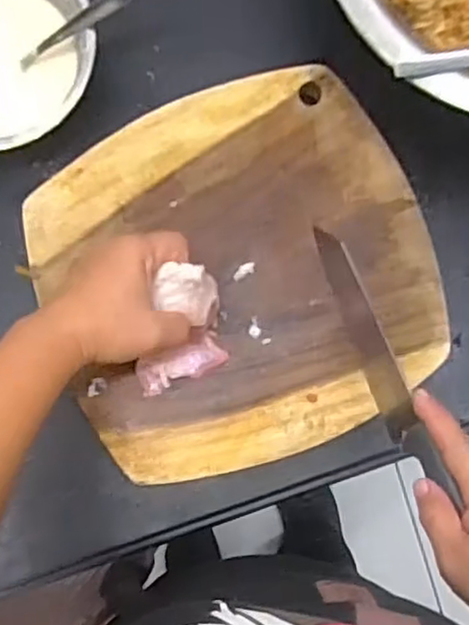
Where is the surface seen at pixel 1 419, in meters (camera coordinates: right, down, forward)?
(-0.125, 0.057, 0.347)

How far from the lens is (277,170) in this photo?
55.6cm

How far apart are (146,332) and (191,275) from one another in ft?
0.170

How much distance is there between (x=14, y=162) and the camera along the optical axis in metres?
0.574

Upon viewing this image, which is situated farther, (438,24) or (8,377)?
(438,24)

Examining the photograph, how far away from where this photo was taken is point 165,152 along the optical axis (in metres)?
0.566

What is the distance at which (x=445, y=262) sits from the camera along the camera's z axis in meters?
0.599

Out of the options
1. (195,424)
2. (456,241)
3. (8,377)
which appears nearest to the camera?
(8,377)

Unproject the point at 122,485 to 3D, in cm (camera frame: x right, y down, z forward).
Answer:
(-9.4, 14.6, 54.1)

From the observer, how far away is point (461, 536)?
37.5cm

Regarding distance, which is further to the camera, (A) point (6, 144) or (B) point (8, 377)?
(A) point (6, 144)

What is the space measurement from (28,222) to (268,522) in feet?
2.720

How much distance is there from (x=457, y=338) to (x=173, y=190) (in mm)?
256

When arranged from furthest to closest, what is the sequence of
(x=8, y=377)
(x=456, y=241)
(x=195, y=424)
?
(x=456, y=241) > (x=195, y=424) > (x=8, y=377)

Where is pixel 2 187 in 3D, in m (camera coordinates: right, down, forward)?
(-0.190, -0.096, 0.572)

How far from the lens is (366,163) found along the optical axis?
1.854ft

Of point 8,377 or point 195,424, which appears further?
point 195,424

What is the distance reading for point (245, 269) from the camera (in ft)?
1.795

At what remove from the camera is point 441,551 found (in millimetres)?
376

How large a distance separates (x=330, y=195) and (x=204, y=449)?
219 mm

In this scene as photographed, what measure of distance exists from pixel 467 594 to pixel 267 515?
0.876 metres

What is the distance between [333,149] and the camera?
56.9cm

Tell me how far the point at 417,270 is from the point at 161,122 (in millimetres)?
231
